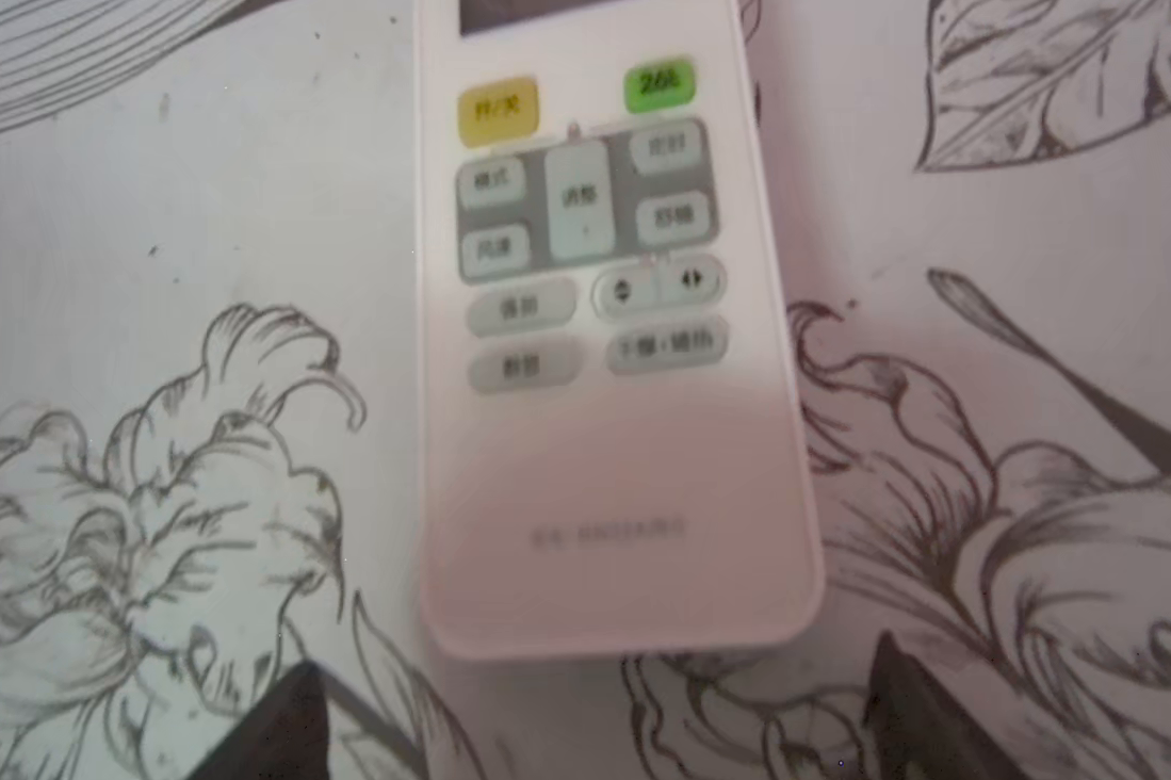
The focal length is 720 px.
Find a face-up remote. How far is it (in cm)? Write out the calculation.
Pixel: (613, 332)
Edges: (416, 226), (770, 208)
Apparent span = √((770 − 416)² + (226 − 208)²) = 354 px
Real span ≈ 5.5 cm
Distance from the camera = focal length × real span / apparent span = 720 × 5.5 / 354 = 11.2 cm
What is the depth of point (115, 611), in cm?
12.9
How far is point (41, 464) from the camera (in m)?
0.14
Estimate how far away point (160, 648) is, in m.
0.13
